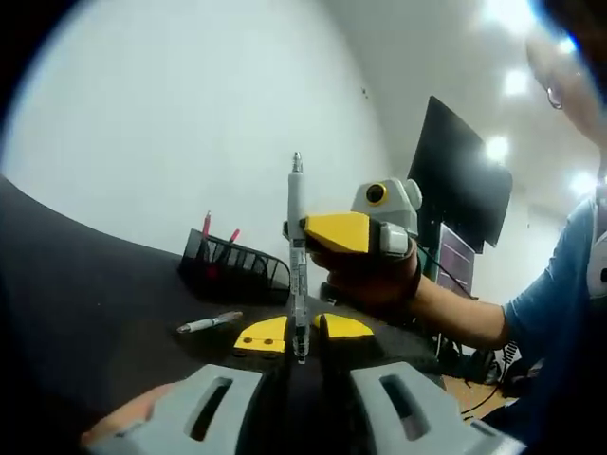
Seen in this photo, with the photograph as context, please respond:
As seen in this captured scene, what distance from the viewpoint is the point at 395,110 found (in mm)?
1538

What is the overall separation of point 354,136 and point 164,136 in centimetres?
122.7

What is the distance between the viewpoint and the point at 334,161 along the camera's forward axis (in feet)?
3.733

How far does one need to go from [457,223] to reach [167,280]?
835 millimetres

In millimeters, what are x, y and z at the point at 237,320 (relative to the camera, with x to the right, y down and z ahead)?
(-105, 141, 264)

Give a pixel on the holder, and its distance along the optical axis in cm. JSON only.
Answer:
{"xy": [235, 269], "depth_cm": 38.8}

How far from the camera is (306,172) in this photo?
37.51 inches

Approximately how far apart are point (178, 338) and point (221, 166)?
21.65 inches

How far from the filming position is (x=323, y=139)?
1.015 m

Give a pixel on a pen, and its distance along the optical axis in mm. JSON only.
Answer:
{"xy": [298, 256], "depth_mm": 109}

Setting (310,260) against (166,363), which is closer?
(166,363)

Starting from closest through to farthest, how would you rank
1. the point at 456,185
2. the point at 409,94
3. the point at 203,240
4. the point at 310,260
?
the point at 203,240, the point at 456,185, the point at 310,260, the point at 409,94

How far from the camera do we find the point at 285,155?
0.811 meters

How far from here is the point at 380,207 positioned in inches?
8.39

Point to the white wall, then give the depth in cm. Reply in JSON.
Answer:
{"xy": [180, 133], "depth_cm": 43.1}

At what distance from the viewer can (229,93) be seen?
0.521m

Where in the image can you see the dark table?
(85, 303)

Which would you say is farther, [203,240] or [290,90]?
[290,90]

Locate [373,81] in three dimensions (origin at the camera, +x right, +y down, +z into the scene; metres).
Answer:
(0.589, -1.308, 1.374)

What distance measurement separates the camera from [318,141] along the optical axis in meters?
0.979

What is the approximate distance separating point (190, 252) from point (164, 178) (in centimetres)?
24.7
